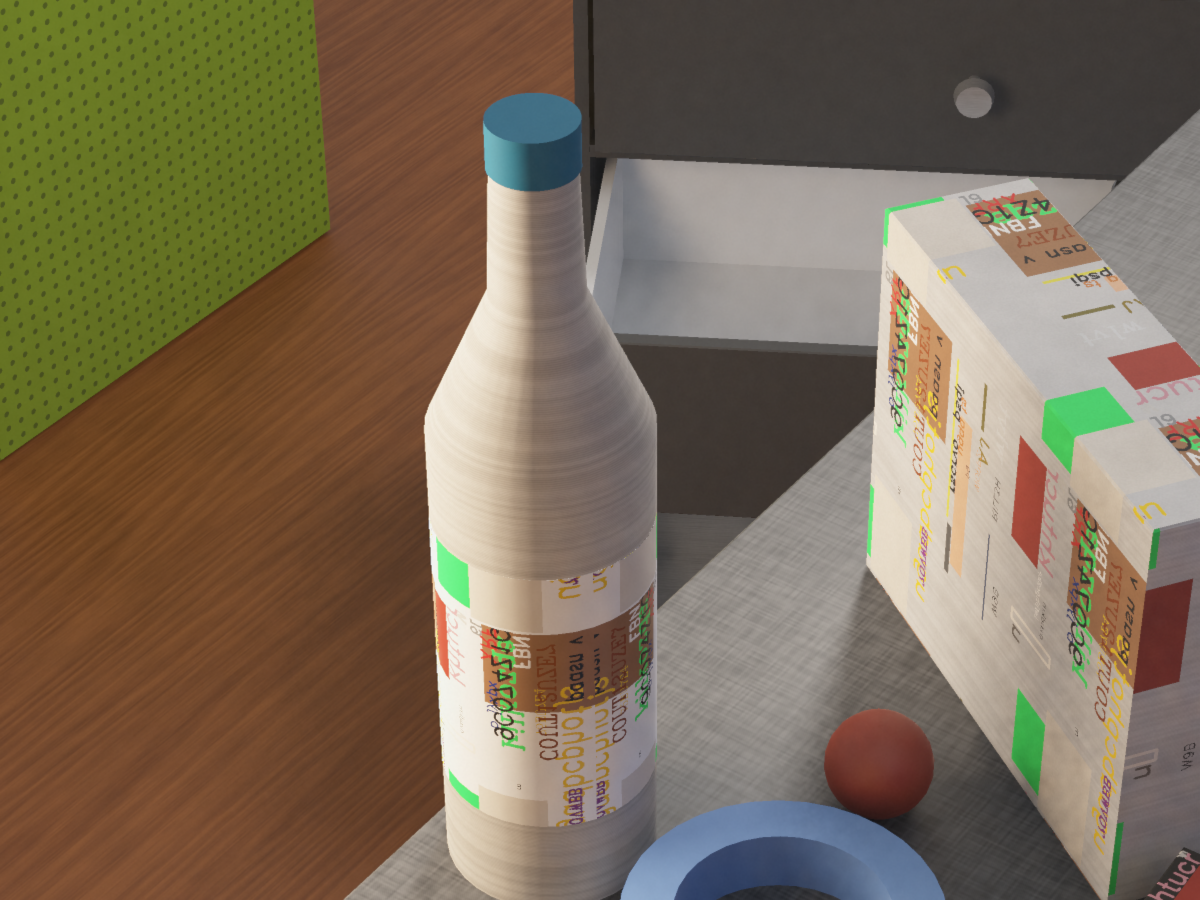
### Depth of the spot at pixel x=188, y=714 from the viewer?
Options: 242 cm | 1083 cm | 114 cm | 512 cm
242 cm

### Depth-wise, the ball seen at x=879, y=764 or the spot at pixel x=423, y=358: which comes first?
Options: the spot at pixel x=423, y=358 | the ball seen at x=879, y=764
the ball seen at x=879, y=764

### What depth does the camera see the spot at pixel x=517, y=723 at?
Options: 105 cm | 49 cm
105 cm

